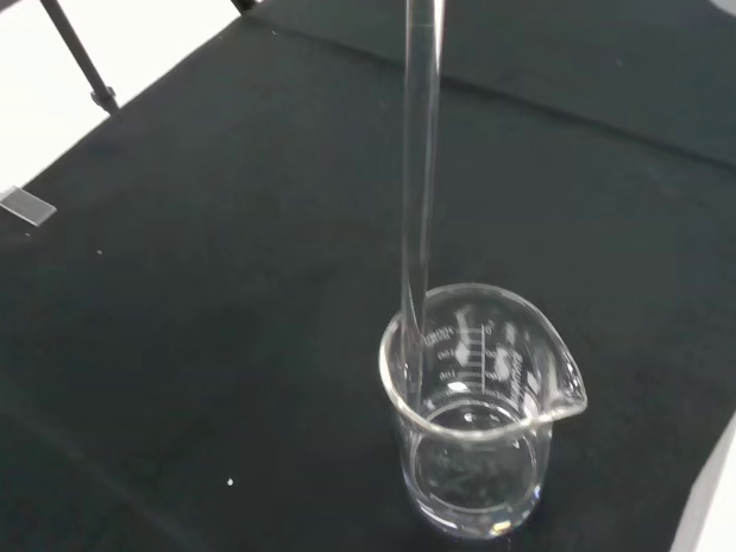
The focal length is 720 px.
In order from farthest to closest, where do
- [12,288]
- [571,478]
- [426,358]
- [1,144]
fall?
[1,144]
[12,288]
[571,478]
[426,358]

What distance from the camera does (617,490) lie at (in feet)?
1.085

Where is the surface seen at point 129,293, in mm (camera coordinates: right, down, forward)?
(-143, 10, 439)

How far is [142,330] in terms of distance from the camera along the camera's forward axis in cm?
42.0

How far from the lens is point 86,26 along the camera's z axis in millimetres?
1102

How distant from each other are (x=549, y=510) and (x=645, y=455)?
5.3 cm

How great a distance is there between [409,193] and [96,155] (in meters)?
0.232

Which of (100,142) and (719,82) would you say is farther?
(100,142)

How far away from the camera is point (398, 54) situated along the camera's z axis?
22.20 inches

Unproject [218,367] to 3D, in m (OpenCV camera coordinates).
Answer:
(-0.082, 0.050, 0.398)

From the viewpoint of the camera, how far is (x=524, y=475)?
0.960 ft

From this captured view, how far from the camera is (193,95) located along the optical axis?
1.834ft

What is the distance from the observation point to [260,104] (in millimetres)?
543

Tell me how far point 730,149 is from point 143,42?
3.069ft

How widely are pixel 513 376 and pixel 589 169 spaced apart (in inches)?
7.73

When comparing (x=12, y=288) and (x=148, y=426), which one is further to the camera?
(x=12, y=288)

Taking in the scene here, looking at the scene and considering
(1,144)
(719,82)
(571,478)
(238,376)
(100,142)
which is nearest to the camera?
(571,478)

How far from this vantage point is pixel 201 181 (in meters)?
0.496

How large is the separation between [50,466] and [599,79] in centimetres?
42.7

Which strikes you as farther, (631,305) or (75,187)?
(75,187)

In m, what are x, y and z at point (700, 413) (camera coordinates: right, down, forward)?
(0.160, 0.066, 0.350)

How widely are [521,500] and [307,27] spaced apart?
43.5 centimetres

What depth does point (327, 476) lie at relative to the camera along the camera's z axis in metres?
0.350
